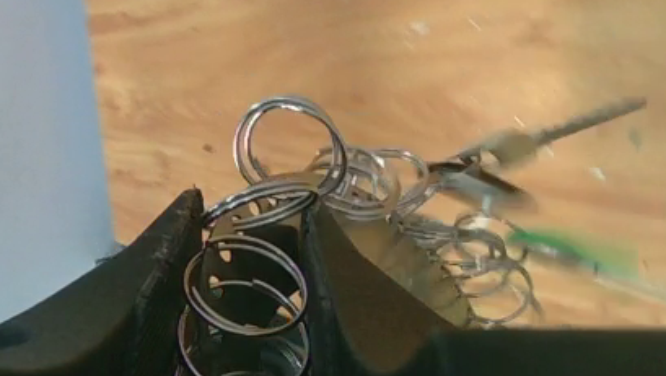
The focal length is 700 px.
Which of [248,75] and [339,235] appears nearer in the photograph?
[339,235]

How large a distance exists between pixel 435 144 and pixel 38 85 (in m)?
0.58

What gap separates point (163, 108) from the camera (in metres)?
0.66

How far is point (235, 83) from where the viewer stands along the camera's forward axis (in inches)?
21.72

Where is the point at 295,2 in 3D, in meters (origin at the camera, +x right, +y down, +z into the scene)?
(-0.026, -0.128, 0.471)

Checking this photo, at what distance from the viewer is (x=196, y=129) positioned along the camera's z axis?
2.034ft

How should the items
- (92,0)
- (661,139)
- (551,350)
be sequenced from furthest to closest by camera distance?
1. (92,0)
2. (661,139)
3. (551,350)

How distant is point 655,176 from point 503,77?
8.6 centimetres

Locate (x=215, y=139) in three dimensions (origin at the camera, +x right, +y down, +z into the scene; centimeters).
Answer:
(-10.1, -4.2, 59.4)

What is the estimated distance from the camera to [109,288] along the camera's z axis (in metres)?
0.09

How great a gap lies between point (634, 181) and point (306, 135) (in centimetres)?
23.0

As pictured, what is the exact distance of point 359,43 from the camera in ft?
1.42

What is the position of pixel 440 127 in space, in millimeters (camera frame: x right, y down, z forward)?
(59, -34, 396)

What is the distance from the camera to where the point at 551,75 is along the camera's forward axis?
0.33 m

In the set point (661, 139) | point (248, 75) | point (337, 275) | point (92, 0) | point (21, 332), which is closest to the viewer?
point (21, 332)

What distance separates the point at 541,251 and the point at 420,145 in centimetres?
9.1

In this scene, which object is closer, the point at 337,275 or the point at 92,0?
the point at 337,275

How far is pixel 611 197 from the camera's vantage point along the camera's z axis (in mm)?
326

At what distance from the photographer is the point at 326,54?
18.03 inches

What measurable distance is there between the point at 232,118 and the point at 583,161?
1.023 feet

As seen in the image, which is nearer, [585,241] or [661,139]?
[661,139]

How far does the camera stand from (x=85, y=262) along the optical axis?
2.854 feet

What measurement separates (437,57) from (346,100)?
8.3 centimetres
